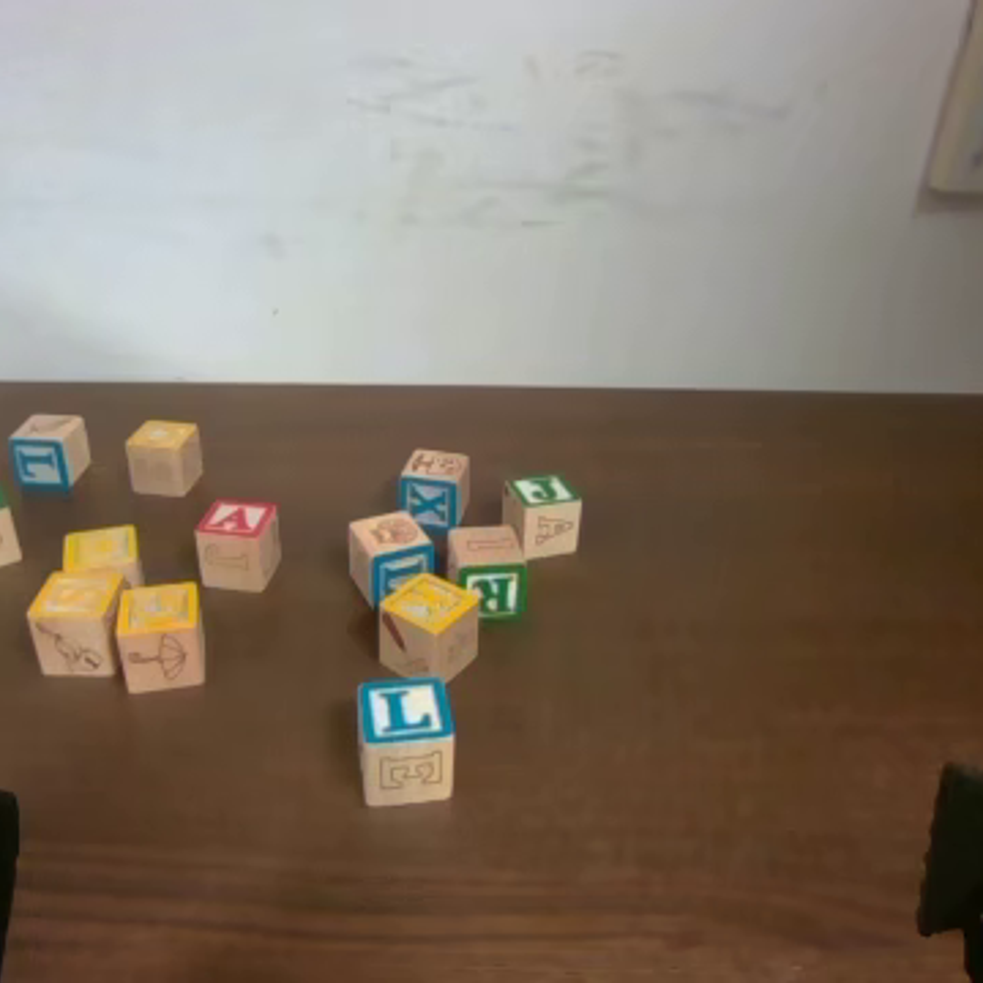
<question>teleop here, will the block located at <408, 711> fit between the pads at 1.7 cm open? Yes or no?</question>
<answer>no</answer>
<question>What's the depth of the block located at <408, 711> in this frame in cm? A rough figure will do.</question>
<answer>30 cm</answer>
